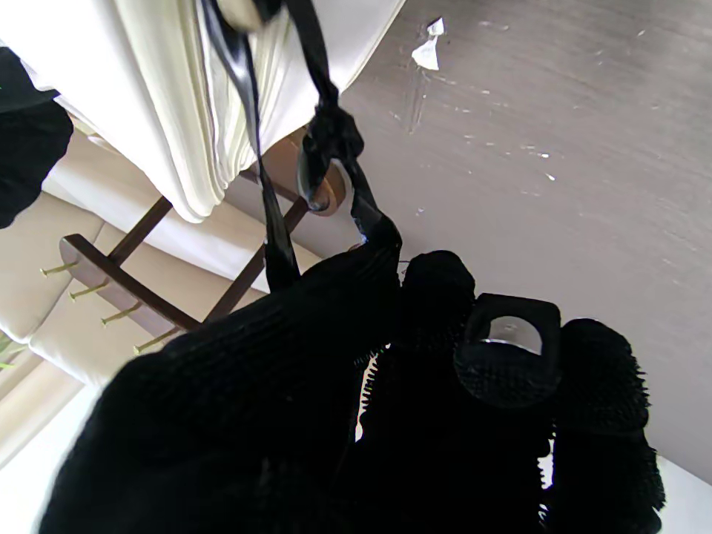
The distance between the lens and pixel x=445, y=28 is 6.2 in.
From the lens, the small white scrap at pixel x=426, y=52 is about 6.8 in away.
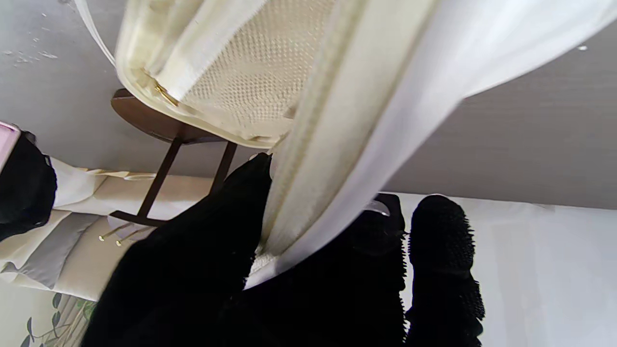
The distance between the lens and pixel x=486, y=149 is 12.3 in.
From the lens, pixel x=522, y=126 is about 10.4 in away.
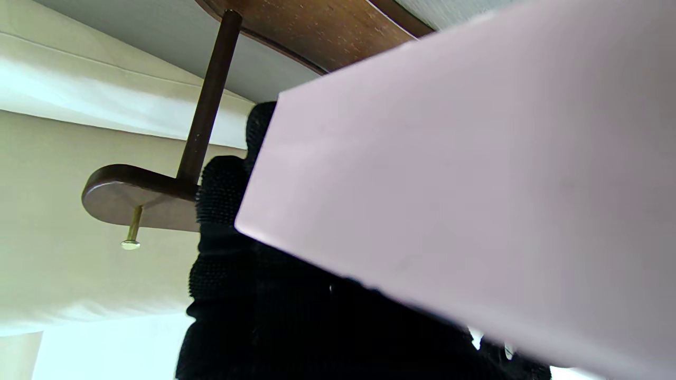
The distance between the lens and pixel x=227, y=174 is 3.7 in.
From the lens, the box at pixel x=474, y=185 is about 2.1 in away.
